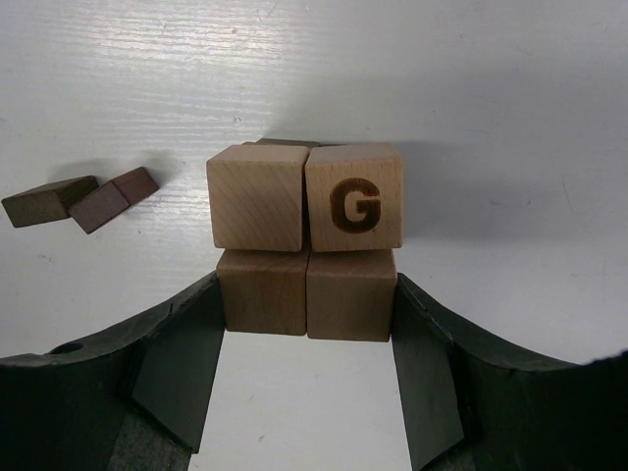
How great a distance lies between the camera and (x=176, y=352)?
0.315 ft

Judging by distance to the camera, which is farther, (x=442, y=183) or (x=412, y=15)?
(x=442, y=183)

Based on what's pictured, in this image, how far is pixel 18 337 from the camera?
0.24 m

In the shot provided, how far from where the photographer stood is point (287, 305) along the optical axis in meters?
0.14

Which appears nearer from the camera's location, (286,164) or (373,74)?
(286,164)

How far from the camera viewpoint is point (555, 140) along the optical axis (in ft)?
0.59

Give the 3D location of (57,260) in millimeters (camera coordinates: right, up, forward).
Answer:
(-152, -15, 220)

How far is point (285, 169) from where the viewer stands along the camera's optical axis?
119 millimetres

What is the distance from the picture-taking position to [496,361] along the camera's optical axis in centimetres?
6.7

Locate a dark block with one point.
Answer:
[286, 143]

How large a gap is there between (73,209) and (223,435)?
0.591 ft

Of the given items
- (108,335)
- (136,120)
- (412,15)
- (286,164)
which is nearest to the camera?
(108,335)

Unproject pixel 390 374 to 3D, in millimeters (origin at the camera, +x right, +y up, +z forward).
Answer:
(42, -87, 237)

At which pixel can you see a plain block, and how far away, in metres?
(257,196), 0.123 metres

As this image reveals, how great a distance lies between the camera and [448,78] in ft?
0.57

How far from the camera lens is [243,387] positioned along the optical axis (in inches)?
9.73

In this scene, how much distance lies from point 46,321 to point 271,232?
0.20 m

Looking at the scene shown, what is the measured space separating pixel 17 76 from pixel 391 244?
0.20 metres

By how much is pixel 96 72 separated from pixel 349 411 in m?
0.24
